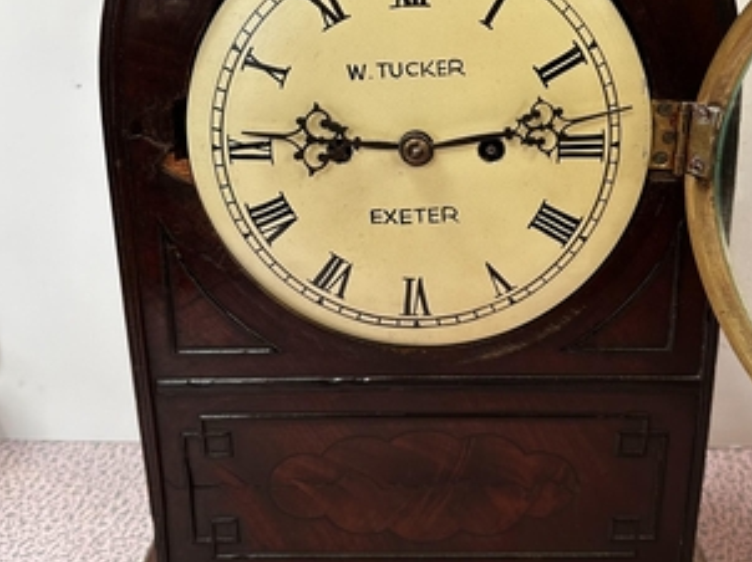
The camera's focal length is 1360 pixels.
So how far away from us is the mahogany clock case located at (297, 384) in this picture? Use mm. 626 millimetres.
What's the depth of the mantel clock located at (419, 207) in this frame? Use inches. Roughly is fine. 23 inches.
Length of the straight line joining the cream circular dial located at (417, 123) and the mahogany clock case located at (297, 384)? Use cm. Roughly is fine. 14 centimetres.
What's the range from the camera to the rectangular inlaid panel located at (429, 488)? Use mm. 641 millimetres.
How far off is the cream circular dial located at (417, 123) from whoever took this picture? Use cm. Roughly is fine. 58 centimetres.
